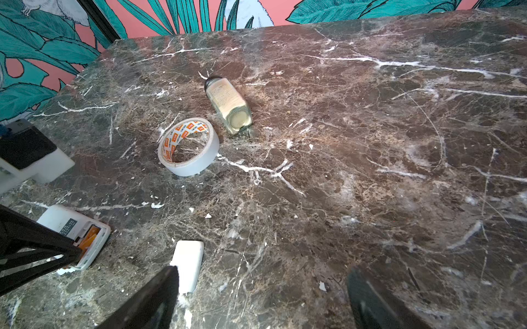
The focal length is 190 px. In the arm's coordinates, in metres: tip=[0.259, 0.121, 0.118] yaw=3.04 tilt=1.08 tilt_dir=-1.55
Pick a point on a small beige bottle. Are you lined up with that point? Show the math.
Small beige bottle: at (229, 104)
Going straight down, the gripper lands at: (283, 290)
Offset right in the image ≈ -0.057 m
Offset up in the image ≈ 0.216 m
Image right, in the arm's axes = (cos(yaw), sin(yaw)) = (cos(3.04), sin(3.04)) = (-0.995, 0.101)
Image up, in the arm's axes = (-sin(yaw), cos(yaw)) = (-0.101, -0.995)
Move = offset right · image right + offset up · image up = -0.057 · (-0.995, 0.101) + 0.216 · (-0.101, -0.995) = (0.035, -0.221) m
Target = tip + move = (0.259, 0.121) + (0.035, -0.221) = (0.294, -0.100) m
Distance to move = √(0.035² + (-0.221)²) = 0.224 m
Lined up (within 0.02 m)? 0.224 ≥ 0.02, so no
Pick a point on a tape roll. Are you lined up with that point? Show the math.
Tape roll: at (195, 125)
Going straight down, the gripper lands at: (283, 290)
Offset right in the image ≈ -0.129 m
Offset up in the image ≈ 0.222 m
Image right, in the arm's axes = (cos(yaw), sin(yaw)) = (cos(3.04), sin(3.04)) = (-0.995, 0.101)
Image up, in the arm's axes = (-sin(yaw), cos(yaw)) = (-0.101, -0.995)
Move = offset right · image right + offset up · image up = -0.129 · (-0.995, 0.101) + 0.222 · (-0.101, -0.995) = (0.106, -0.234) m
Target = tip + move = (0.259, 0.121) + (0.106, -0.234) = (0.365, -0.113) m
Distance to move = √(0.106² + (-0.234)²) = 0.257 m
Lined up (within 0.02 m)? 0.257 ≥ 0.02, so no
